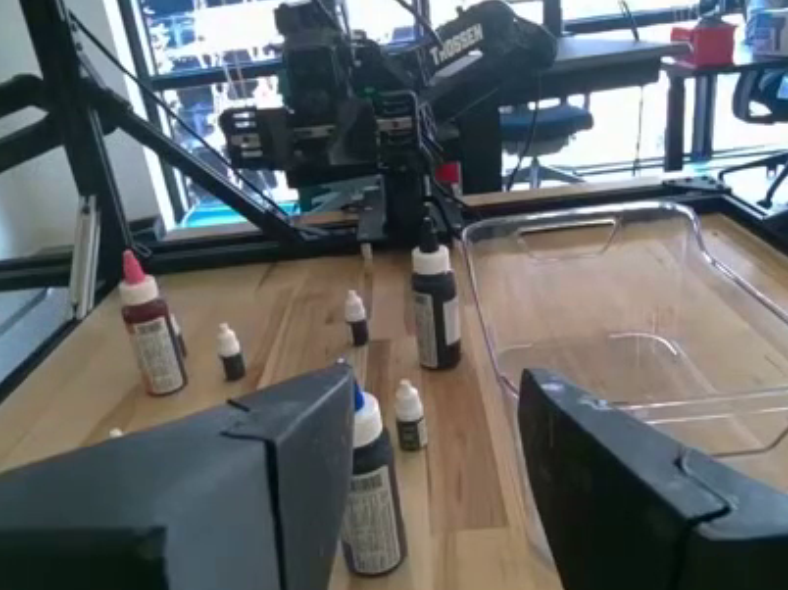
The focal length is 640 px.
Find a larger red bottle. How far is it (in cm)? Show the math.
Location: (147, 318)
Edge pixels: (126, 251), (171, 393)
Apparent size = sqrt((171 - 126)^2 + (393 - 251)^2) = 149 px
Physical size: about 11.9 cm
Distance = focal length * physical size / apparent size = 640 * 11.9 / 149 = 51.1 cm
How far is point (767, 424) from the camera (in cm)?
39.8
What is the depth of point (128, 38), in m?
3.418
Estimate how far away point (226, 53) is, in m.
3.472
